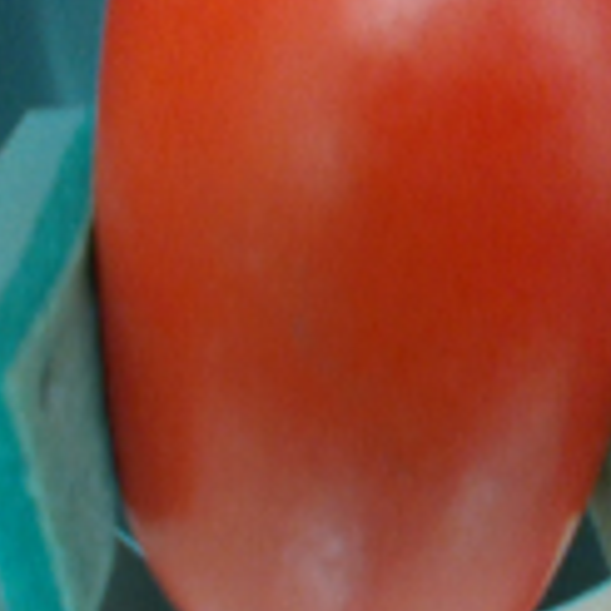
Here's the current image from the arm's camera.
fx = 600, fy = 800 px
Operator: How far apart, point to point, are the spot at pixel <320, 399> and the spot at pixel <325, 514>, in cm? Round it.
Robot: 1 cm
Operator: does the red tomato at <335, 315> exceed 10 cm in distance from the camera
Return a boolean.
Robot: False
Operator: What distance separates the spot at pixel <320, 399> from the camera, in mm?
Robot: 56 mm
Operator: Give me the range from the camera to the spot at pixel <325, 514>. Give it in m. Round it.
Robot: 0.06 m
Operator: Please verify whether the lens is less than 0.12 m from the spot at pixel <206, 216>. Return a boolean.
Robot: True
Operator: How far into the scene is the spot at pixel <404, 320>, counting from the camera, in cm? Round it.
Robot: 5 cm
